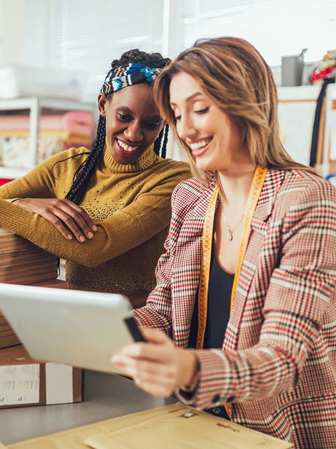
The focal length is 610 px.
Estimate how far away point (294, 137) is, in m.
2.812
